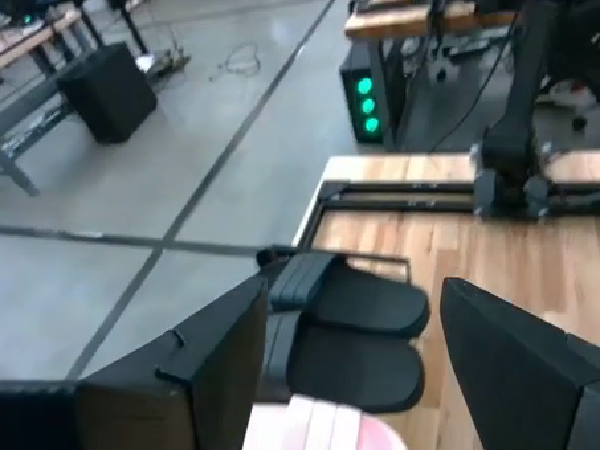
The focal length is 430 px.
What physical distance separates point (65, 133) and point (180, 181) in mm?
1750

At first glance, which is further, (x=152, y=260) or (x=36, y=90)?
(x=36, y=90)

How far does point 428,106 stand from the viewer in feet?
8.668

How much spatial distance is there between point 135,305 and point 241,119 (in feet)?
5.455

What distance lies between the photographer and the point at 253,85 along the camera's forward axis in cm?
362.5

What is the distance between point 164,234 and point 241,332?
252.5 cm

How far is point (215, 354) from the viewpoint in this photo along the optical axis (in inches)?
2.67

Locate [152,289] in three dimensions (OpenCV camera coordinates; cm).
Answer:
(-73.8, 32.4, 220.0)

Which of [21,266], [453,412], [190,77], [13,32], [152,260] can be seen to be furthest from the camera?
[190,77]

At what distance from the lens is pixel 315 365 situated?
47.4 cm

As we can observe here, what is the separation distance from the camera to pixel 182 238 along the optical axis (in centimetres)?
241.4

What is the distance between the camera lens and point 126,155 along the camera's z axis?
332.2cm

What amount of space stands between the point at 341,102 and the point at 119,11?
2.638 metres

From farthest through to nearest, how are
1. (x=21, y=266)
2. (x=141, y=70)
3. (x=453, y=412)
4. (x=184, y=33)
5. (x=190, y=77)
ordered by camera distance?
1. (x=184, y=33)
2. (x=190, y=77)
3. (x=141, y=70)
4. (x=21, y=266)
5. (x=453, y=412)

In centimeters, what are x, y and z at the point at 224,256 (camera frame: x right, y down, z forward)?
(-38.3, 16.0, 222.4)

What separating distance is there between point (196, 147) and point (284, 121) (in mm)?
658

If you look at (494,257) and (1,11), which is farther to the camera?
(1,11)

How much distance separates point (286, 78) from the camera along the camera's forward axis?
3561mm

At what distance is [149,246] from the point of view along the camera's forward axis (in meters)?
2.447

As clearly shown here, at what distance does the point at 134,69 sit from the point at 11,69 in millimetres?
852

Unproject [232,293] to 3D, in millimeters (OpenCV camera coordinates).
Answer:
(-14, 15, 94)

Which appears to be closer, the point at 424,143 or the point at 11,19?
the point at 424,143

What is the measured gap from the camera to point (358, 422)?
40.4 cm
